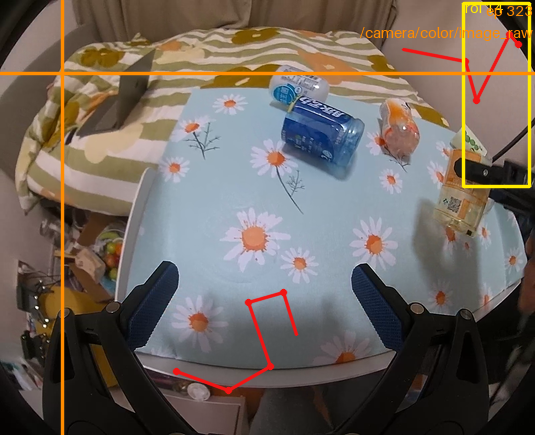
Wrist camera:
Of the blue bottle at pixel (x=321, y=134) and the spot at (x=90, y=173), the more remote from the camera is the spot at (x=90, y=173).
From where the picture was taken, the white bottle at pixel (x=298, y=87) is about 249 millimetres away.
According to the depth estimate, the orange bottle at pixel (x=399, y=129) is 229 millimetres from the camera.
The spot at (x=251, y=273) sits 189 millimetres from the camera.
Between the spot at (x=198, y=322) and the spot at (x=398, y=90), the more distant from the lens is the spot at (x=398, y=90).
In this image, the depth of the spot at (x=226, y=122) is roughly 275 millimetres.
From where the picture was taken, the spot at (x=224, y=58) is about 737 millimetres away.
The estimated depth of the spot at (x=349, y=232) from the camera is 213 millimetres.
